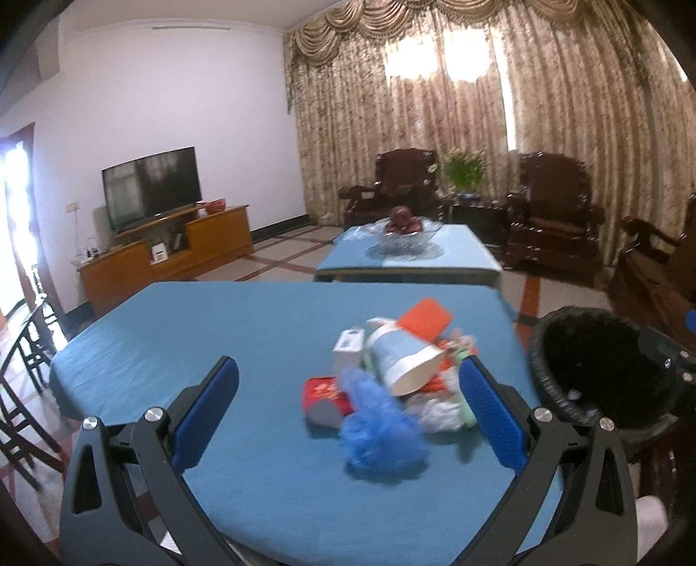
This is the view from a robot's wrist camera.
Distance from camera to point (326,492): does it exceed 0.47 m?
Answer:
no
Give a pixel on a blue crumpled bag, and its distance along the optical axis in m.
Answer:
(379,431), 0.227 m
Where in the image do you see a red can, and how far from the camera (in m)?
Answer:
(324,399), 0.290 m
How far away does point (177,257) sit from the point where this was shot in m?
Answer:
approx. 2.353 m
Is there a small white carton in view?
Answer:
yes
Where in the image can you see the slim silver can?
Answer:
There isn't a slim silver can in this view.
